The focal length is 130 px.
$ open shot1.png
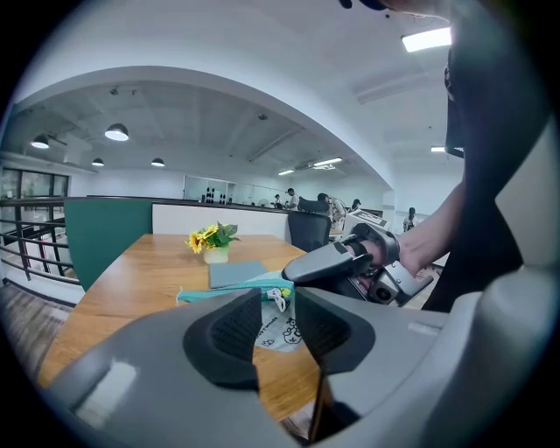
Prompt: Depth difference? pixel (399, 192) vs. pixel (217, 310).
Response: about 3.23 meters

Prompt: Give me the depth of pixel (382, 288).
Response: about 0.12 meters

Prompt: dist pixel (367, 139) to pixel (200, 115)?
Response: about 4.09 meters

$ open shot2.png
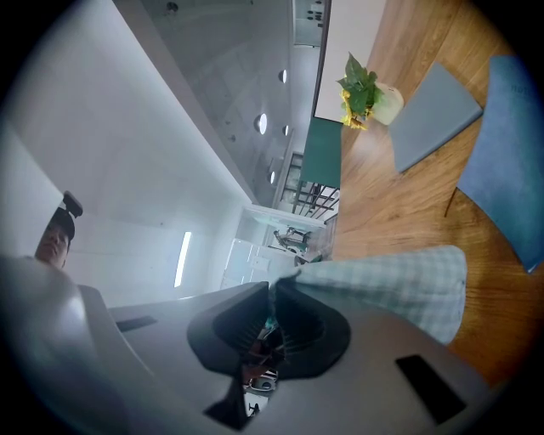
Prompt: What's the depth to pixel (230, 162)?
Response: about 2.03 meters

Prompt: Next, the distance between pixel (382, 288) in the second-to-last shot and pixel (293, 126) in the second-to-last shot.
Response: about 3.85 meters

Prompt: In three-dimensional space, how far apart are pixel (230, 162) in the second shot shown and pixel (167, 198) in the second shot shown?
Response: about 1.60 meters

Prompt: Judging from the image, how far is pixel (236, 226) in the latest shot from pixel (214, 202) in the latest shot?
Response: about 0.94 meters

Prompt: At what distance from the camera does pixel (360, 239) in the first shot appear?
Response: about 0.16 meters

